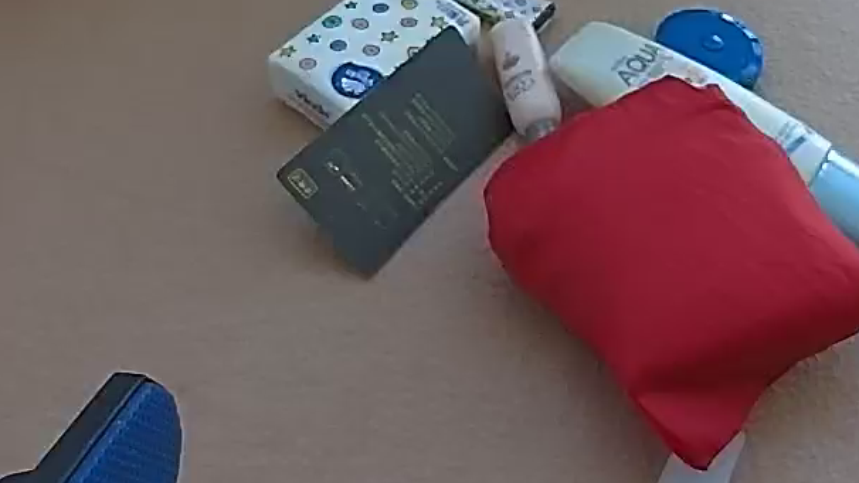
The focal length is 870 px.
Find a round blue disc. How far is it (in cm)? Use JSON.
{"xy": [715, 38], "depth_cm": 37.9}
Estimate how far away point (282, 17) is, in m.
0.384
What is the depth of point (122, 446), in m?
0.092
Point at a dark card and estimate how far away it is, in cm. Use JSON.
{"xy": [376, 173], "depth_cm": 31.4}
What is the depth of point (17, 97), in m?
0.339
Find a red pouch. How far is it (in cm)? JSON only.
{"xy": [659, 224], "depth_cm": 27.2}
